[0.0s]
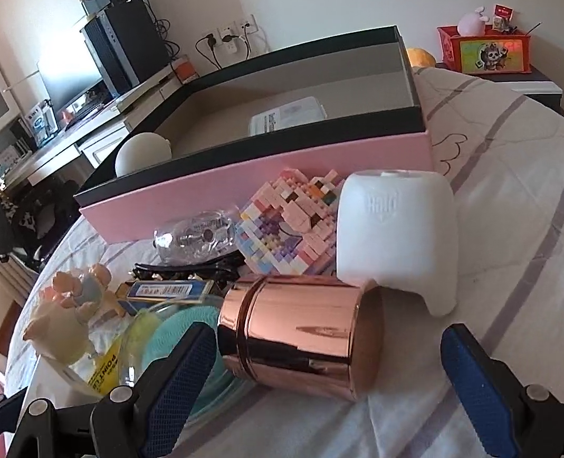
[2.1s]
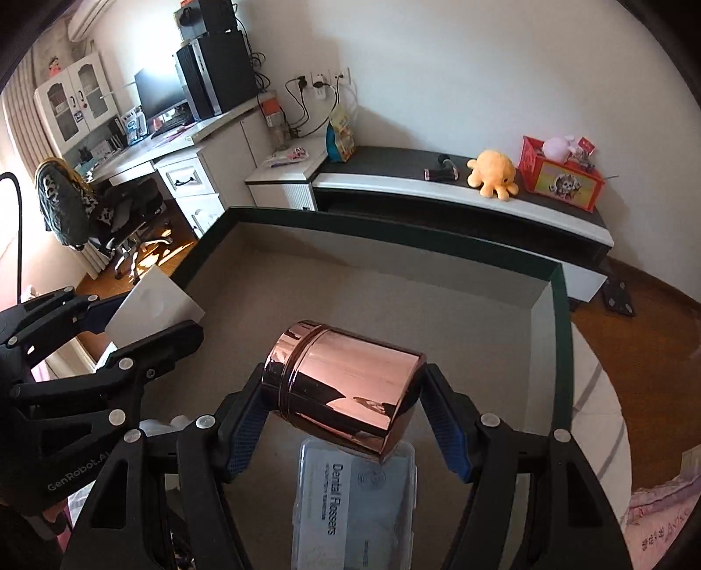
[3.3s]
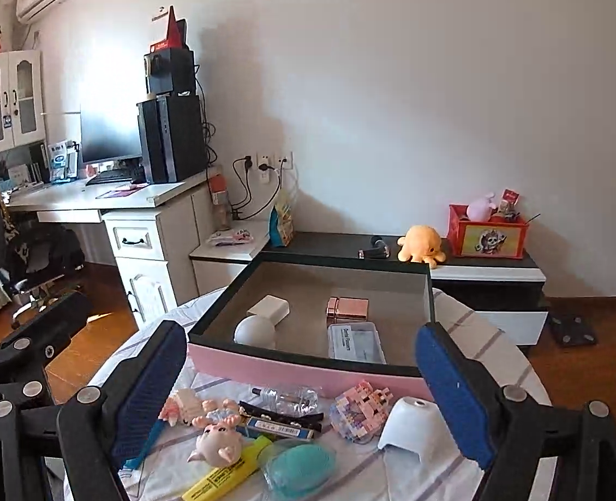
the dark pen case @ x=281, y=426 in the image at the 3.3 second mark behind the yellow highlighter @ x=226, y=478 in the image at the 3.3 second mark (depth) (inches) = 2.1
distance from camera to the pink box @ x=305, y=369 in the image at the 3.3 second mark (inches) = 13.1
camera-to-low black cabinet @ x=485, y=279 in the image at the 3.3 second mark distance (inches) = 44.8
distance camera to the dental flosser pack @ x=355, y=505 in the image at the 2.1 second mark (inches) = 4.1
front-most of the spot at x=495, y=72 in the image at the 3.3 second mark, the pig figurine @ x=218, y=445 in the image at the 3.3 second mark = pig figurine @ x=218, y=445 in the image at the 3.3 second mark
